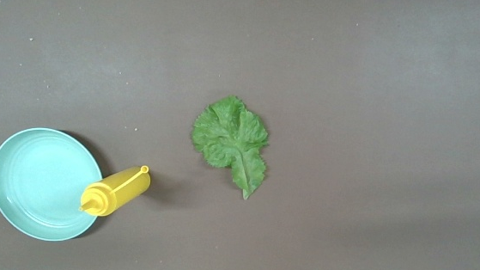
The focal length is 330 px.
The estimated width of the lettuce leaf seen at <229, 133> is 0.14 metres.
